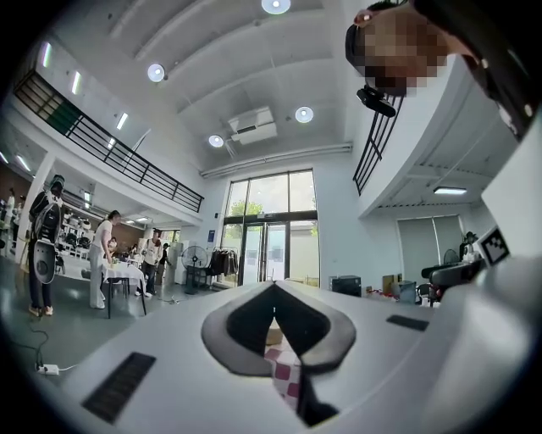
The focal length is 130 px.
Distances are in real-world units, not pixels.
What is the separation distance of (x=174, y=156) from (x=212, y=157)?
197.6 cm

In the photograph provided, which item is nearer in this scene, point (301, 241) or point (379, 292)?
point (379, 292)

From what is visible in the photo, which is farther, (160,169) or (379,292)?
(160,169)

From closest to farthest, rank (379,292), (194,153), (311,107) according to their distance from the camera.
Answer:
(379,292) < (311,107) < (194,153)

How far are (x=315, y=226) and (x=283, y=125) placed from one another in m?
3.797

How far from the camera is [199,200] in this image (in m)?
5.151

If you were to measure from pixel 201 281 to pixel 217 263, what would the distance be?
1.161 m

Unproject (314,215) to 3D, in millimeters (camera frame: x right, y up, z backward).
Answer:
(1344, 36, -3830)

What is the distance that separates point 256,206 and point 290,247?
195.9 cm

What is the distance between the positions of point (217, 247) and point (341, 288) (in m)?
4.021

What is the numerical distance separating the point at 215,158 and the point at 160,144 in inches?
105.84

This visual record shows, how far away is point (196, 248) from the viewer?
385.5 cm

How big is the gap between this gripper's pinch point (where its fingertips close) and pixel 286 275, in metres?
3.880

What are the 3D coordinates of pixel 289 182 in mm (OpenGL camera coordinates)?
(658, 1257, -4554)

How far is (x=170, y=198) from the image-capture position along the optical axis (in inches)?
153.42

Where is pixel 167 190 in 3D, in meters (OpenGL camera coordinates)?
(-3.712, 0.951, -3.762)

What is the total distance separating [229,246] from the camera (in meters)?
4.472

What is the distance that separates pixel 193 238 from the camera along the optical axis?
15.794 ft

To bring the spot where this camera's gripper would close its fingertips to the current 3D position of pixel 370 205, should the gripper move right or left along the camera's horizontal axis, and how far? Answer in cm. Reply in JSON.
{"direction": "right", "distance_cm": 221.5}

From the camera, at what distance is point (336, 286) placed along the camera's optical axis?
211.0 cm

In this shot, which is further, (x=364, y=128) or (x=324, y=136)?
(x=324, y=136)

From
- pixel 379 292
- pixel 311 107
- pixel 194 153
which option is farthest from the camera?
pixel 194 153

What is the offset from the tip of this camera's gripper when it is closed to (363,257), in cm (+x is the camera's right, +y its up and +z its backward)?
(244.1, -101.8, -275.2)

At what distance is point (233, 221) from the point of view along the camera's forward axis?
4.703m

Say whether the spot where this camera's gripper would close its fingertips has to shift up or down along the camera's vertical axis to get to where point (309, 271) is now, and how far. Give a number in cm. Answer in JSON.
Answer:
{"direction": "down", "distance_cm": 152.9}

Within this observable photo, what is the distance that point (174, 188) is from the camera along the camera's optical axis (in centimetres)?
401.2

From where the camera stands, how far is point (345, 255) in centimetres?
304.3
